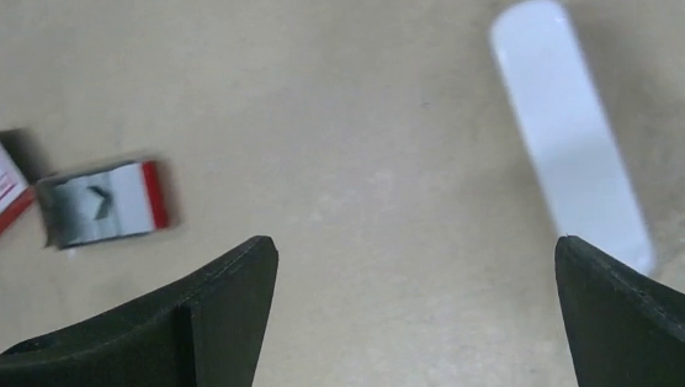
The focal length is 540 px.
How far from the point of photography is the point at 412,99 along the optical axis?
0.233 meters

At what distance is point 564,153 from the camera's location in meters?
0.172

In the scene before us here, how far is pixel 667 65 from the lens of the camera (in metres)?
0.189

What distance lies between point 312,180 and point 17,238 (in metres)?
0.197

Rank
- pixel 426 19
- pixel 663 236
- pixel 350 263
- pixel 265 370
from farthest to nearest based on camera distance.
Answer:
pixel 265 370
pixel 350 263
pixel 426 19
pixel 663 236

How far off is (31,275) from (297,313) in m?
0.176

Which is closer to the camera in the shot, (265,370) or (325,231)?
(325,231)

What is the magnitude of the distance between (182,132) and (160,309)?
0.200 meters

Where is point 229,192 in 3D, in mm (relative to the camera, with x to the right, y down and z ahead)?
(-55, 0, 278)

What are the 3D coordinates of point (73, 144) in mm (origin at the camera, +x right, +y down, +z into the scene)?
(-146, -27, 317)

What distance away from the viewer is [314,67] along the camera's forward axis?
0.251 m

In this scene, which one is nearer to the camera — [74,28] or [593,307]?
[593,307]

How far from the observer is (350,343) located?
260mm

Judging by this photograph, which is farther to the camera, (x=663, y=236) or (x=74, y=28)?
(x=74, y=28)

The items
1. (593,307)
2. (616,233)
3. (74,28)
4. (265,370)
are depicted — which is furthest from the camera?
(74,28)

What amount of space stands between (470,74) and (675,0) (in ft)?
0.273

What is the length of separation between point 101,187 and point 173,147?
4.3cm

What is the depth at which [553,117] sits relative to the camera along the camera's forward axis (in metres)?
0.174

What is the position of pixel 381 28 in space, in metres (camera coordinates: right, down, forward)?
(0.018, -0.072, 0.236)

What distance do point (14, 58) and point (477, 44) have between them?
26.3 centimetres

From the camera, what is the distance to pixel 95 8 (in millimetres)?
299

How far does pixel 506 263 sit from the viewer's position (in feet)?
0.734

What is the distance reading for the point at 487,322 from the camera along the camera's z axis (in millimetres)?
230
